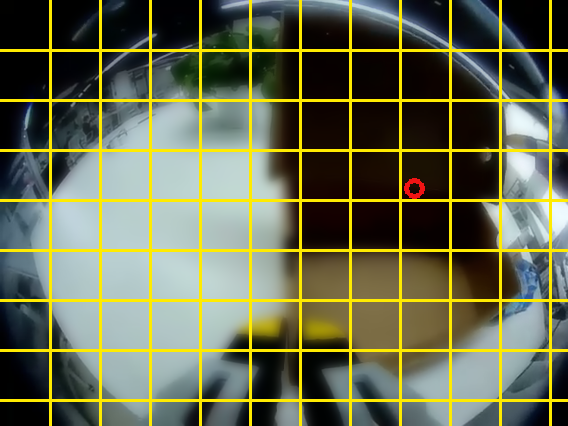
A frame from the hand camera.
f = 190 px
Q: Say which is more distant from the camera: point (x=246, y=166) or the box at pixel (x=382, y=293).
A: point (x=246, y=166)
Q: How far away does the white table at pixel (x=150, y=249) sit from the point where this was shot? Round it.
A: 0.20 metres
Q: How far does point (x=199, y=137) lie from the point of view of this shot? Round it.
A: 0.41 metres
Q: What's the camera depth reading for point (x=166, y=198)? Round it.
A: 0.26 metres
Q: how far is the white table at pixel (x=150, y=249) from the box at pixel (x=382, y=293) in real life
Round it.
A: 0.30 metres
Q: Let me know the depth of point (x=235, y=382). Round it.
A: 0.05 metres
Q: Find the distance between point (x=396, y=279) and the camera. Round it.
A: 0.19 metres
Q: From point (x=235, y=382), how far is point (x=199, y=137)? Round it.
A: 0.53 metres
